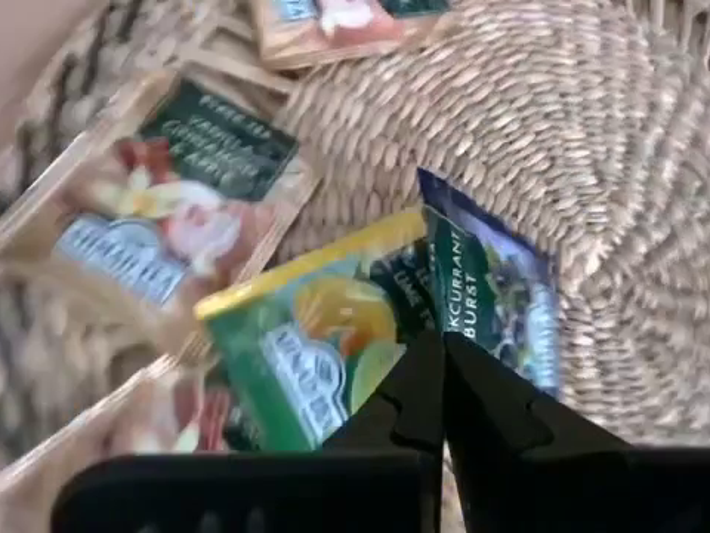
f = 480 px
In the depth comparison of the green-yellow sachet at x=314, y=348 and the spot at x=570, y=317, the closer one is the green-yellow sachet at x=314, y=348.
In the depth comparison of the spot at x=500, y=268 and the spot at x=488, y=73, the closer one is the spot at x=500, y=268.
From where the picture was taken, the spot at x=181, y=344 is about fourteen centimetres away.
In this image, the depth of the dark blue sachet at x=496, y=282 is roughly fourteen centimetres.
From the lens, the spot at x=281, y=433 is about thirteen centimetres away.
The spot at x=96, y=144 is at a depth of fifteen centimetres.
As the crow flies, the green-yellow sachet at x=314, y=348 to the dark blue sachet at x=496, y=282 is six centimetres.
The spot at x=274, y=378 appears at a camera distance of thirteen centimetres.
